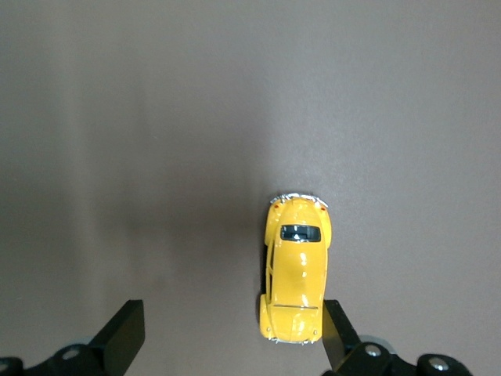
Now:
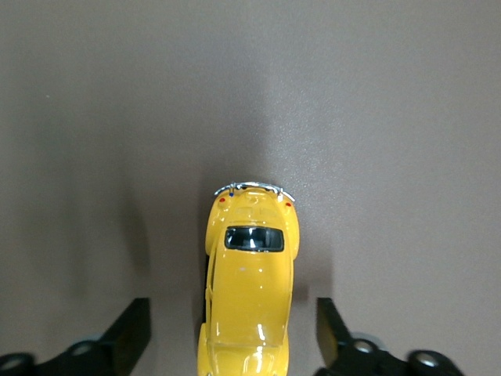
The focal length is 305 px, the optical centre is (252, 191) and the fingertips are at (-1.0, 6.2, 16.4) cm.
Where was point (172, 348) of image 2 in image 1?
[240, 312]
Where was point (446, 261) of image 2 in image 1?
[446, 250]
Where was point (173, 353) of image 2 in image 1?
[240, 316]
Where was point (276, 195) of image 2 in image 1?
[314, 202]
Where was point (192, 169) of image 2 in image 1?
[251, 182]
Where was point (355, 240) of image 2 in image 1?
[374, 235]
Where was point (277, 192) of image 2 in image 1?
[315, 200]
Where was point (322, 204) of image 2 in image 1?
[348, 208]
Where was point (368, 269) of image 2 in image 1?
[384, 257]
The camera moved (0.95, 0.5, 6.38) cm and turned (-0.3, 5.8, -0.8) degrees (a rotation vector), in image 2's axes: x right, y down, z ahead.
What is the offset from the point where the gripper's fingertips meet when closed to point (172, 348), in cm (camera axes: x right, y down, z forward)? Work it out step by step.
Same point in image 1: (240, 312)
Lens distortion: small
Without the rotation = (240, 312) rotated by (0.3, -5.8, 0.8) degrees = (207, 311)
Disparity in y = 311 - 348 = -37 px
Pixels from centre = 311 - 191 = 120 px
Depth = (focal length * move down - pixels from centre * move ahead) / disparity = (305 * 0.5 - 120 * 6.38) / (-37) = (152.5 - 765.6) / (-37) = -613.1 / (-37) = 16.6 cm
Right of the camera = (x - centre x) * depth / focal length = (172 - 252) * 16.6 / 305 = -4.4 cm
Down from the camera = (y - centre y) * depth / focal length = (348 - 191) * 16.6 / 305 = 8.5 cm
Offset = (right, down, depth) - fingertips = (-4.4, 8.5, 16.6) - (-1.0, 6.2, 16.4) = (-3.4, 2.3, 0.2) cm
Would the fingertips close on that exact spot? no
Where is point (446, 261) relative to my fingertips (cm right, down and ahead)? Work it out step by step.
Same point in image 1: (446, 250)
Lens distortion: small
Without the rotation = (446, 250) rotated by (0.3, -5.8, 0.8) degrees = (404, 247)
Disparity in x = 404 - 446 = -42 px
Pixels from centre = 404 - 252 = 152 px
Depth = (focal length * move right - pixels from centre * move ahead) / disparity = (305 * 0.95 - 152 * 6.38) / (-42) = (289.75 - 969.76) / (-42) = -680.01 / (-42) = 16.2 cm
Right of the camera = (x - centre x) * depth / focal length = (446 - 252) * 16.2 / 305 = 10.3 cm
Down from the camera = (y - centre y) * depth / focal length = (261 - 191) * 16.2 / 305 = 3.7 cm
Offset = (right, down, depth) - fingertips = (10.3, 3.7, 16.2) - (-1.0, 6.2, 16.4) = (11.3, -2.5, -0.2) cm
Would the fingertips close on that exact spot? no
